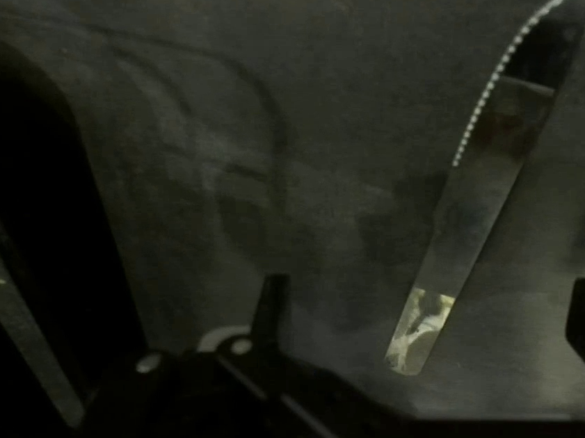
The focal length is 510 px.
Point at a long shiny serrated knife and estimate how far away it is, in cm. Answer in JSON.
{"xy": [513, 106], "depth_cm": 13.3}
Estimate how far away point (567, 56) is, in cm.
12.1
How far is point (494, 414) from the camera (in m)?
0.233
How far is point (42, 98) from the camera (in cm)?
17.6
